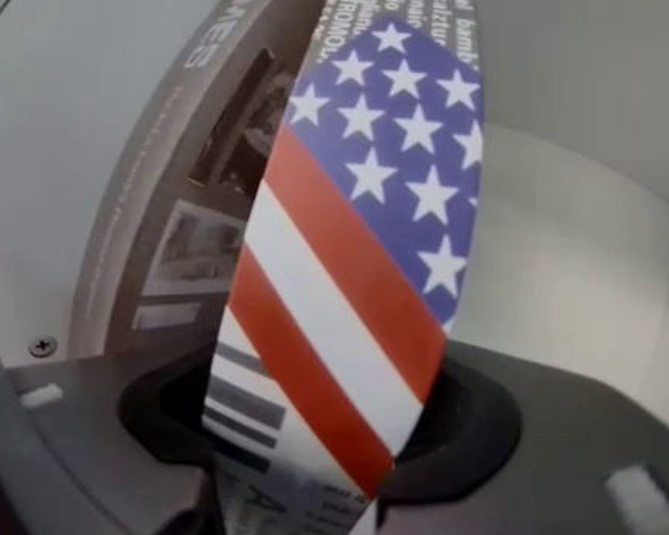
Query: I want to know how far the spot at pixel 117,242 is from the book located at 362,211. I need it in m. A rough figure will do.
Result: approximately 0.09 m
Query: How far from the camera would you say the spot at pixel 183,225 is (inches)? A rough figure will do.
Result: approximately 3 in
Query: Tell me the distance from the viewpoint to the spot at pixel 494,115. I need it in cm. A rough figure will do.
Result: approximately 16 cm
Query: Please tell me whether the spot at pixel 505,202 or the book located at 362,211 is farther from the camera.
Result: the spot at pixel 505,202
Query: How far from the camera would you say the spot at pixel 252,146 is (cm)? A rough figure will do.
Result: approximately 9 cm
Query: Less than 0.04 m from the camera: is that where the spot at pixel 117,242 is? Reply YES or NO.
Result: NO
